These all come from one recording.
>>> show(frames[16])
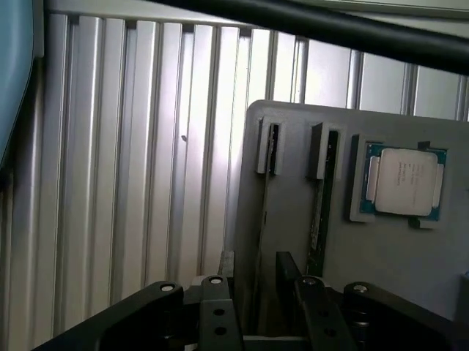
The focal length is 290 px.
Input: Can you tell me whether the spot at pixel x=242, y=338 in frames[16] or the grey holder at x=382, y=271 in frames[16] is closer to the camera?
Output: spot at pixel x=242, y=338 in frames[16]
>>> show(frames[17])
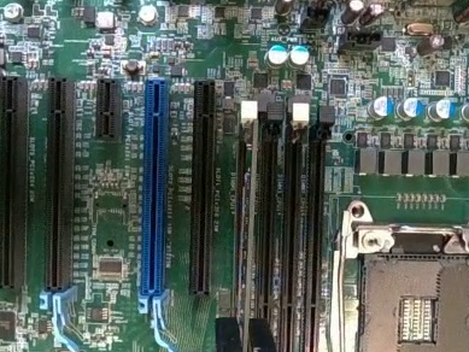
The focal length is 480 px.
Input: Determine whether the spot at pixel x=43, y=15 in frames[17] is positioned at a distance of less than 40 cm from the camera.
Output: yes
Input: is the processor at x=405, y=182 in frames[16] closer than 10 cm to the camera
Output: no
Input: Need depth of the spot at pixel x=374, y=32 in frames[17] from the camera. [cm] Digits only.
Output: 20.4
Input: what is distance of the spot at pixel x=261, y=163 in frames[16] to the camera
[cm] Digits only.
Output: 17.9
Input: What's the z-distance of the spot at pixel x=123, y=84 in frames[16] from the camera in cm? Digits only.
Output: 20.7
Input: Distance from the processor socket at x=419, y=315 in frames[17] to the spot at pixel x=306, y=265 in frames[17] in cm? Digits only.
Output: 5.5
